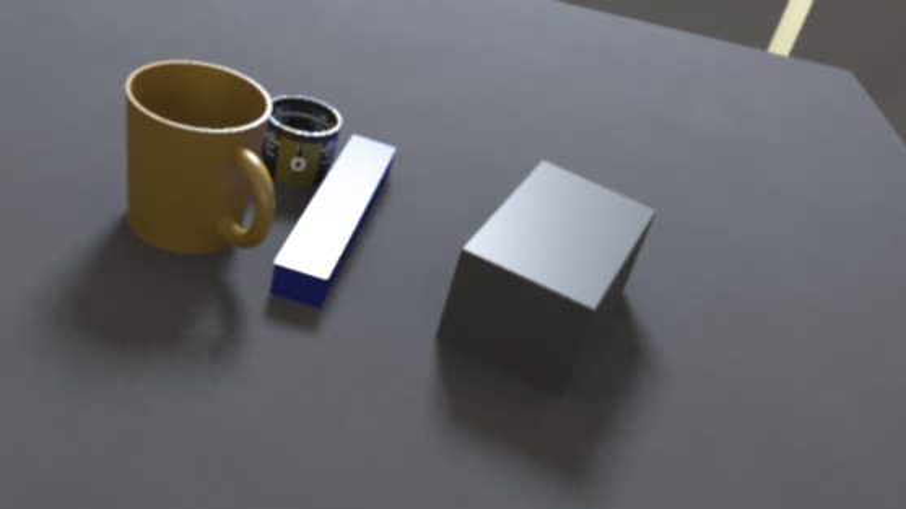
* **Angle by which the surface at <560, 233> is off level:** 0 deg
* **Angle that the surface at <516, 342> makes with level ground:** 90 deg
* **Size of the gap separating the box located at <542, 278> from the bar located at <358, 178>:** 6.3 cm
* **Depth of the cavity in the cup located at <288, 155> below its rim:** 3.4 cm
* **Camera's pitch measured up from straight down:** 56 deg
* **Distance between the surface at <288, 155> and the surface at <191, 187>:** 10.1 cm
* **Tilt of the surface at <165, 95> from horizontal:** 86 deg
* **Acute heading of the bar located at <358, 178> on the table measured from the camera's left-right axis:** 79 deg
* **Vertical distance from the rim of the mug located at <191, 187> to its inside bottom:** 7.5 cm
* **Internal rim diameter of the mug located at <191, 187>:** 6.9 cm
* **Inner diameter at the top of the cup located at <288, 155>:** 4.3 cm
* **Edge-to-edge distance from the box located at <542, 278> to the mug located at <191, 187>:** 9.6 cm
